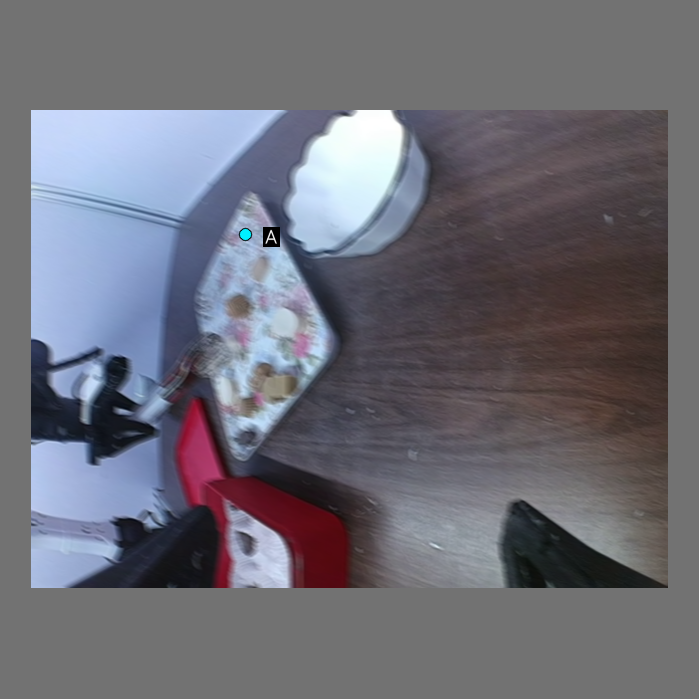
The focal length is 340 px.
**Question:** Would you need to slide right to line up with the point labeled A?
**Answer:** No

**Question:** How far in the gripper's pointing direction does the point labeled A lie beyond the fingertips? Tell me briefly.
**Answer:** 39.9 cm forward.

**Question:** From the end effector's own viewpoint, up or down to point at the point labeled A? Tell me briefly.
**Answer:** It's up.

